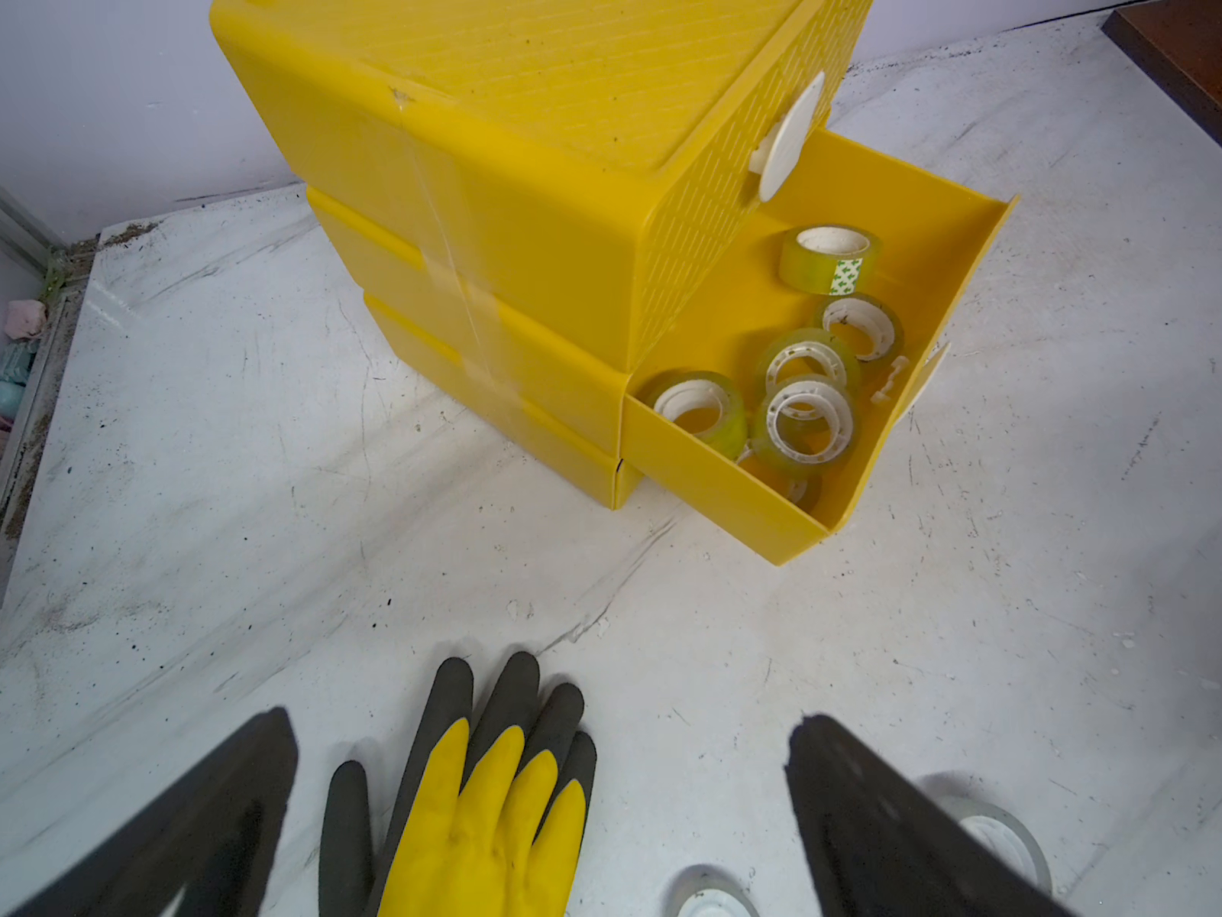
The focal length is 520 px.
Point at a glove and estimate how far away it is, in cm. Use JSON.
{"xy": [480, 851], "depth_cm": 24.9}
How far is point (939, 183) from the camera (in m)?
0.250
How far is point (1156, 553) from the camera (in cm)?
29.8
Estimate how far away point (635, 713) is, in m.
0.289
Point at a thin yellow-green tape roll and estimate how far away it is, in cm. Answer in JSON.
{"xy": [827, 256], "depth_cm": 26.8}
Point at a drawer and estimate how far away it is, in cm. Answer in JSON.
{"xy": [934, 224], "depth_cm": 26.4}
